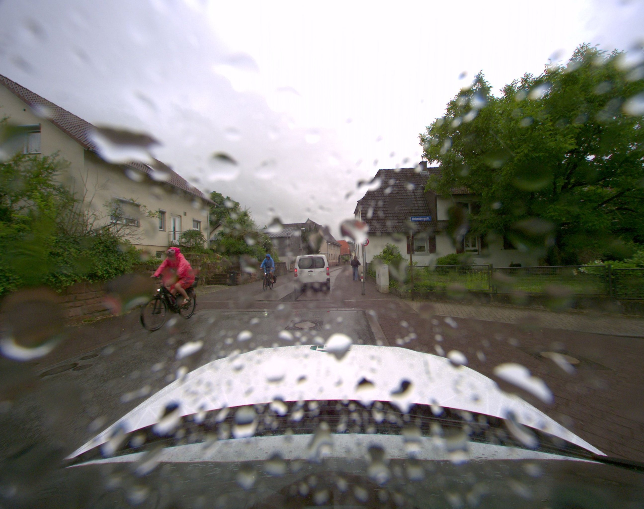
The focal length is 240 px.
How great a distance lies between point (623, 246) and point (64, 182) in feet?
93.8

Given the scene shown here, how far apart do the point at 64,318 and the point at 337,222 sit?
8165mm

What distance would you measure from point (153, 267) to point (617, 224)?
20908 millimetres

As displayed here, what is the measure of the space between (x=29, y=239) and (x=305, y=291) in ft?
27.4

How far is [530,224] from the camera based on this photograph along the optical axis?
16.5 meters

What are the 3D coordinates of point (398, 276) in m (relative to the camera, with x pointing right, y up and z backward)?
(2.69, -0.86, -8.97)

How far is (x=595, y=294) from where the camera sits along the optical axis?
6.54 m

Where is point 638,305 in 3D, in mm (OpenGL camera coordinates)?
(8060, -1334, -6233)

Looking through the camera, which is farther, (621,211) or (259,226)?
(259,226)

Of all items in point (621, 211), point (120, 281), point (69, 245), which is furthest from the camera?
point (621, 211)

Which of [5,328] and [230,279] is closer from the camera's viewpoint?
[5,328]

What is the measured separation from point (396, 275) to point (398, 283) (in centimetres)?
54

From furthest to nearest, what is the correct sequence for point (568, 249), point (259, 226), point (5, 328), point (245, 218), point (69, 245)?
point (245, 218) → point (259, 226) → point (568, 249) → point (69, 245) → point (5, 328)

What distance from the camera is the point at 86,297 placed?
600 cm

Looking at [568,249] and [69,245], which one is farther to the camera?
[568,249]

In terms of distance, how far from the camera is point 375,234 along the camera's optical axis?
17.6 meters

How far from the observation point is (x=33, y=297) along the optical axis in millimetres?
4966

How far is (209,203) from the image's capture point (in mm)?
20593

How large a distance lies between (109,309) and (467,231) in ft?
62.8

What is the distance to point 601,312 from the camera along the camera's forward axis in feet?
20.5

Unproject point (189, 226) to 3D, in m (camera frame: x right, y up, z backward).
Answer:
(-10.28, 1.95, -18.04)

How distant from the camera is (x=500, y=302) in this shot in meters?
7.33

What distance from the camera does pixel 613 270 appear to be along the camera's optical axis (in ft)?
21.6
